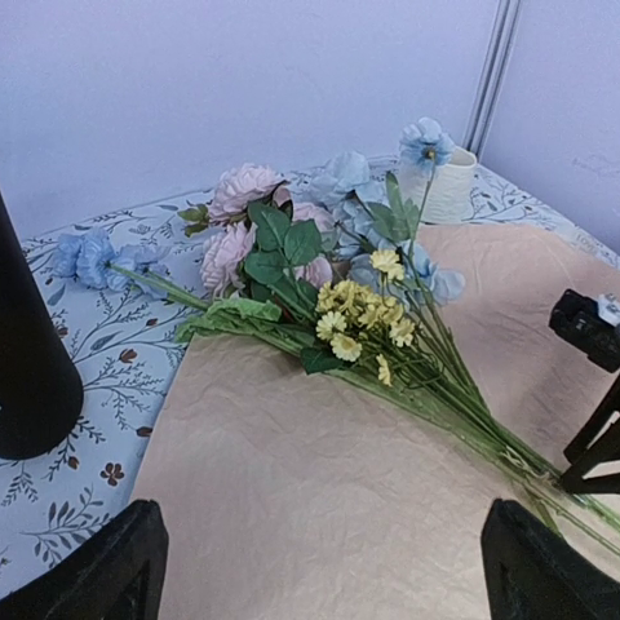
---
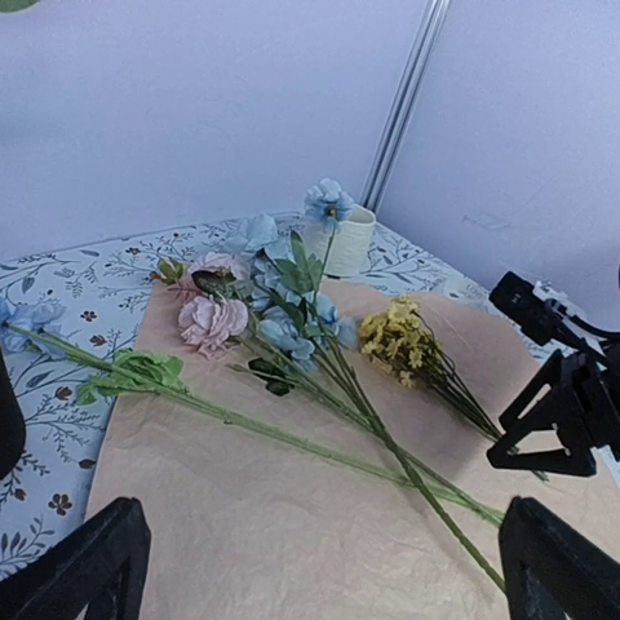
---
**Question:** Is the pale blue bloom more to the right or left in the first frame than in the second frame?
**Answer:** right

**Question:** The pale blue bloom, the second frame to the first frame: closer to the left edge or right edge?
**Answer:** right edge

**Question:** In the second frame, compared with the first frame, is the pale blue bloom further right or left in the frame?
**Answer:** left

